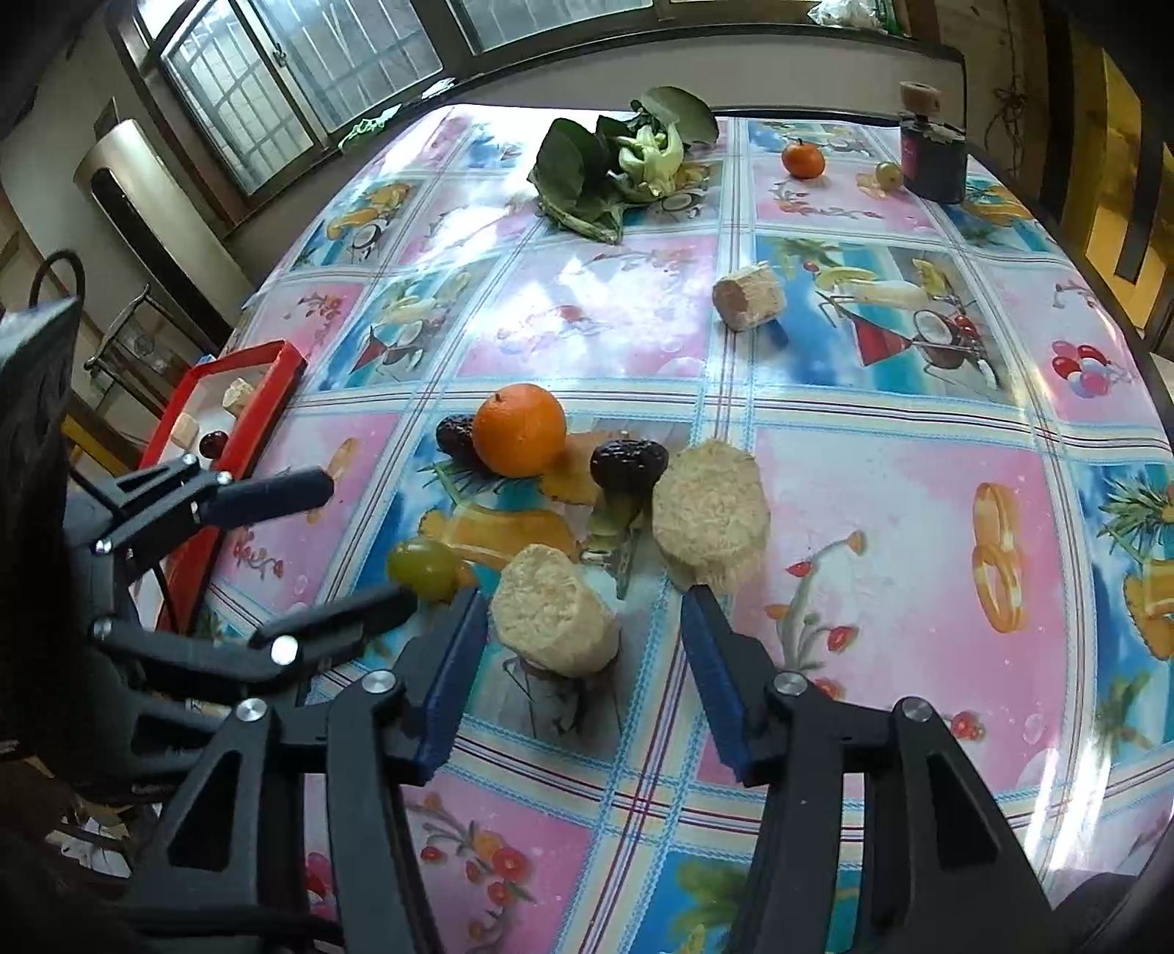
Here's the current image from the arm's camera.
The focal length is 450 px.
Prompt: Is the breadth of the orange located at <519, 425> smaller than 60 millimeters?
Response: yes

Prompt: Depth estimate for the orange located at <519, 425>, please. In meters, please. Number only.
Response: 0.16

